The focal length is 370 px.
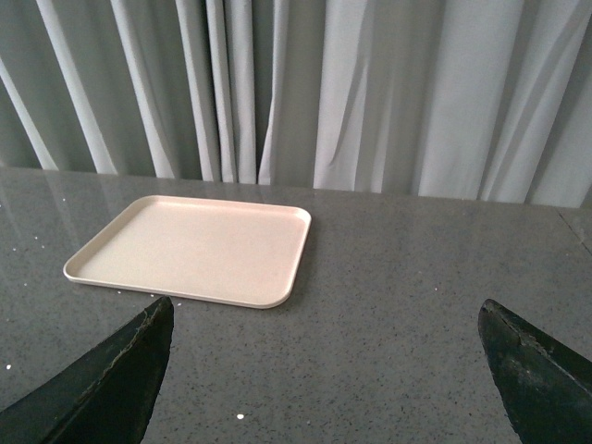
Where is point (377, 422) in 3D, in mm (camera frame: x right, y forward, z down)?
(71, 317, 170)

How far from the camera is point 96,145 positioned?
0.731 meters

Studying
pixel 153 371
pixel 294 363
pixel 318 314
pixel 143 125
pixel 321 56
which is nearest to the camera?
pixel 153 371

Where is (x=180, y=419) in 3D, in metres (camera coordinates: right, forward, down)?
(-0.101, 0.319, 0.169)

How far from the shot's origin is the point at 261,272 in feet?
1.592

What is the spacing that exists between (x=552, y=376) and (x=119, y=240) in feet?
1.878

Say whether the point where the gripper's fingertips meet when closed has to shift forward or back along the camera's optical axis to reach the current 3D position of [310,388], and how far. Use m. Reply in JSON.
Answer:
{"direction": "forward", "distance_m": 0.244}

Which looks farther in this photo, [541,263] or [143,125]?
[143,125]

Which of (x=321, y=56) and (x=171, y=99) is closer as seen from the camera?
(x=321, y=56)

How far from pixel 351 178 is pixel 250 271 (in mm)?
280

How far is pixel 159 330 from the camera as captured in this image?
0.290 ft

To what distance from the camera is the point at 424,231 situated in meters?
0.571

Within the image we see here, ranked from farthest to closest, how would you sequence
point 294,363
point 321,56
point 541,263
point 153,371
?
1. point 321,56
2. point 541,263
3. point 294,363
4. point 153,371

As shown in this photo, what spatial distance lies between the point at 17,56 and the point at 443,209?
81.2cm

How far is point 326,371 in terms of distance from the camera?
1.180ft

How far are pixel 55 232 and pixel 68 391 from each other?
610 millimetres

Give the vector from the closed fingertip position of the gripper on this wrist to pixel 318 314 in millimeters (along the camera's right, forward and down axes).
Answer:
(18, 323, 78)

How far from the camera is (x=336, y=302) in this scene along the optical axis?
0.439 m

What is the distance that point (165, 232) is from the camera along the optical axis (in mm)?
567

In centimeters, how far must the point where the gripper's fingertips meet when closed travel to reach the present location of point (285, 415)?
26.5

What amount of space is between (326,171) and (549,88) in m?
0.352

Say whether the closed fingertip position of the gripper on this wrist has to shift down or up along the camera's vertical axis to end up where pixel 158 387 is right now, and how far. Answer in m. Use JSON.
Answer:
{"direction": "down", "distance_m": 0.017}

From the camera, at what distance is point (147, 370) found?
8.3 cm

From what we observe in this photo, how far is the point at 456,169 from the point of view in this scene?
0.617 m

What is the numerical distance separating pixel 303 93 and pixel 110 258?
0.397m

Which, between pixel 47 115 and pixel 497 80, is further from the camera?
pixel 47 115

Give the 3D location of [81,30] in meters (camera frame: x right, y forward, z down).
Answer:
(-0.368, 0.626, -0.338)
